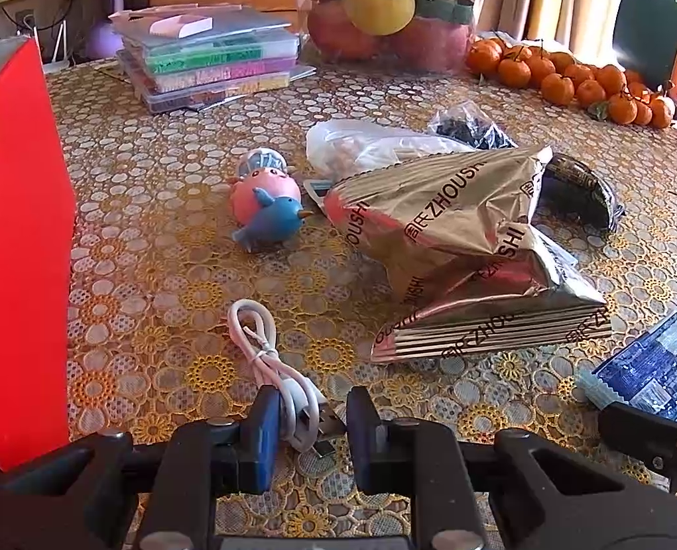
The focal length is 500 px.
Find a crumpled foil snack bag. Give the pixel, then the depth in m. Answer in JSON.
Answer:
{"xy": [462, 242], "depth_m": 0.177}

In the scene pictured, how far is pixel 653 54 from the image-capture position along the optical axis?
474 millimetres

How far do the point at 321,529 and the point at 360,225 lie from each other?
0.385 ft

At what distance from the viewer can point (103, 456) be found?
8.0cm

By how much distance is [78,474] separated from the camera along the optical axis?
0.254 ft

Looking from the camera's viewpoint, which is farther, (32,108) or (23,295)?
(32,108)

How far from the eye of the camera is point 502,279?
17.6 centimetres

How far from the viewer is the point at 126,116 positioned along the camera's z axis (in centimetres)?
37.2

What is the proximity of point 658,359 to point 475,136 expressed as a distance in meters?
0.187

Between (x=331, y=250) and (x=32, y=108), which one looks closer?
(x=32, y=108)

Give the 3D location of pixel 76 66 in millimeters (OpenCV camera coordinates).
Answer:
(-302, -245, 485)

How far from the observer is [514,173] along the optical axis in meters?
0.179

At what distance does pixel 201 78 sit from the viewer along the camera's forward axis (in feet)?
1.231

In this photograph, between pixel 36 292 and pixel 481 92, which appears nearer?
pixel 36 292

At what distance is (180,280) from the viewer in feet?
0.751

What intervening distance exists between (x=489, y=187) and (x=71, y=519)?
6.71 inches

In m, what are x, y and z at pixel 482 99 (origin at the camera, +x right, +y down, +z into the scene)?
(0.137, -0.164, 0.434)

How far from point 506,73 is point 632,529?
50.0 centimetres

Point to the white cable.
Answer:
(274, 360)
